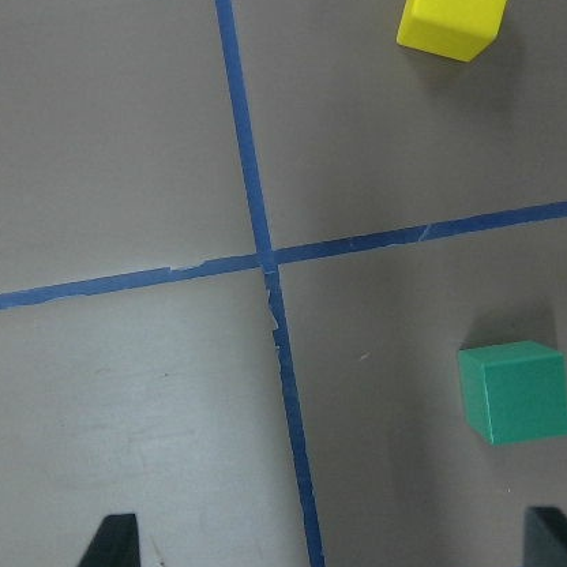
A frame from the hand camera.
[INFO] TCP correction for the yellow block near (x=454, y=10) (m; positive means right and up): [0.083, 0.193]
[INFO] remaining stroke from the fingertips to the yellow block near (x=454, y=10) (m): 0.209
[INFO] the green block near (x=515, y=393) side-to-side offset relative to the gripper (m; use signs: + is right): 0.122
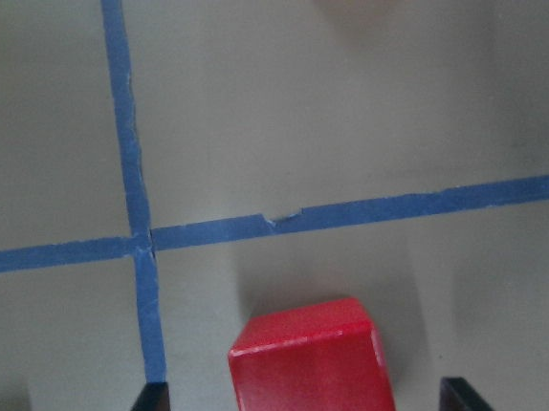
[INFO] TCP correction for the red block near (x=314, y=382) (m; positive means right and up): [0.003, 0.011]
